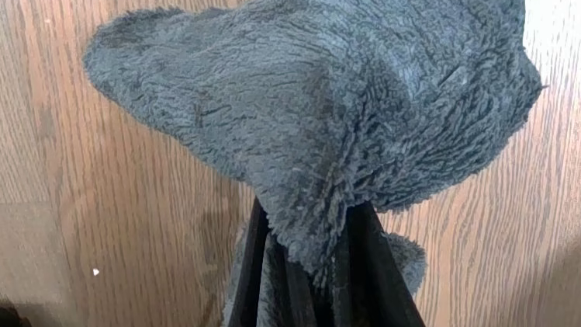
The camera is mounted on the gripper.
The scene depth at the point at (463, 246) is 53.0 centimetres.
In this image, the depth of the point at (551, 210) is roughly 51.9 centimetres.
The z-distance from the camera to the point at (435, 238) is 52.6 centimetres.
